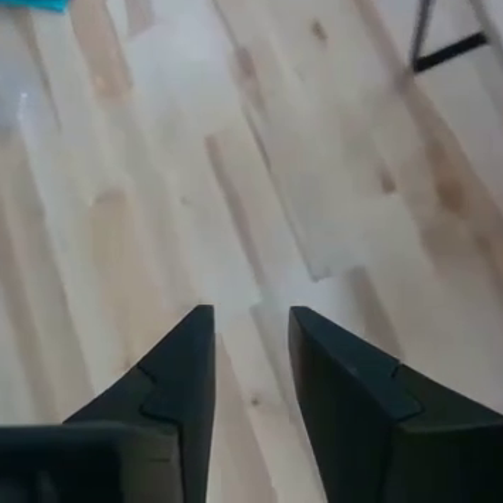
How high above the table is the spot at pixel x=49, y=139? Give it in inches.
0.0
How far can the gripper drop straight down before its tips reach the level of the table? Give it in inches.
10.7
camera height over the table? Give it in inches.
14.9
